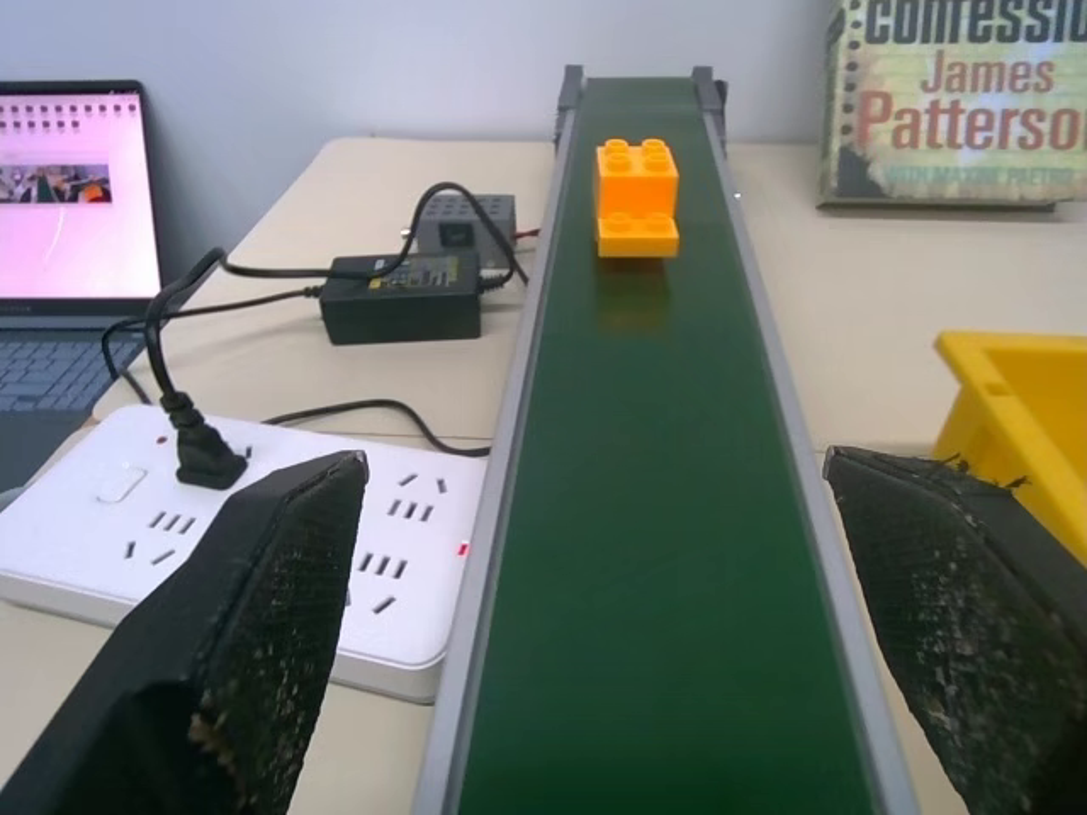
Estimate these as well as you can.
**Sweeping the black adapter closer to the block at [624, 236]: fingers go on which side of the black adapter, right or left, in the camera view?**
left

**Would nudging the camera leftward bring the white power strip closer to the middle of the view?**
yes

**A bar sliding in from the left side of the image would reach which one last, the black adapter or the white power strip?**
the black adapter

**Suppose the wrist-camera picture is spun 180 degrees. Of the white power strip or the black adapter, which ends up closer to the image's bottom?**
the black adapter

